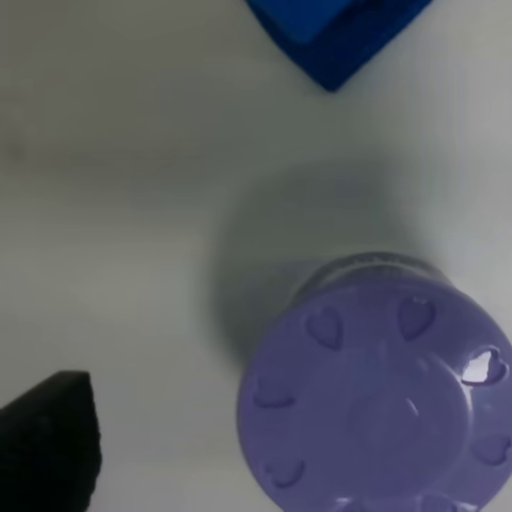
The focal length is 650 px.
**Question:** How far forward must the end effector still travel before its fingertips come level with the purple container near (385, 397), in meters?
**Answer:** It's 0.032 meters.

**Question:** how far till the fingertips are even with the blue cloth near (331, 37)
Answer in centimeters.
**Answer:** Something like 9.3 centimeters.

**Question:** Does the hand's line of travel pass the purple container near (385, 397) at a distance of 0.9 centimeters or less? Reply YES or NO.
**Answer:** NO

